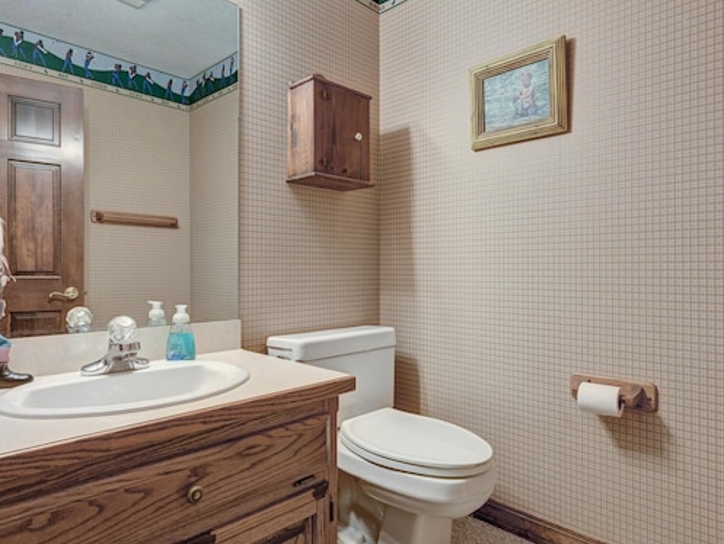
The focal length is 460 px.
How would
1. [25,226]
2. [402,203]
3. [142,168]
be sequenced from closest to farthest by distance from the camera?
[25,226], [142,168], [402,203]

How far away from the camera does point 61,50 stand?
127 cm

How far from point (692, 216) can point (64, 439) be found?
163 centimetres

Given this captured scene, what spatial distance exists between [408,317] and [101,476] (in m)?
1.45

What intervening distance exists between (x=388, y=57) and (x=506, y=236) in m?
1.09

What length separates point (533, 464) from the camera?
1.65 metres

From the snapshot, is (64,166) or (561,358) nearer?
(64,166)

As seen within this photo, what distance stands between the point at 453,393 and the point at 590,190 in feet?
3.14

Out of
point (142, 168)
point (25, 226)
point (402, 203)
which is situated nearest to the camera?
point (25, 226)

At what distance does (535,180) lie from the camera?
1.65 meters

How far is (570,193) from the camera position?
1.56m

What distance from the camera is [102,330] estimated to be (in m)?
1.33

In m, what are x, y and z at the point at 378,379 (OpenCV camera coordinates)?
(0.07, 0.44, 1.84)

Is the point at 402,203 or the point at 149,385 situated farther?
the point at 402,203

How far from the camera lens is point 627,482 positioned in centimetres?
142

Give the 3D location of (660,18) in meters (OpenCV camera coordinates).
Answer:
(0.92, -0.78, 1.38)

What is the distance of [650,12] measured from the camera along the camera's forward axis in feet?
4.58

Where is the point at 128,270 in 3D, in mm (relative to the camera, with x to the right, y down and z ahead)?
(-705, -4, 1405)

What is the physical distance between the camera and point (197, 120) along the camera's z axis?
1.56m

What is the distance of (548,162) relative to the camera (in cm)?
161

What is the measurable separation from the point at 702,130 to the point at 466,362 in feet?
3.67

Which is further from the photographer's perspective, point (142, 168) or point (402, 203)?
point (402, 203)

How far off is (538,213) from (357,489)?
47.5 inches
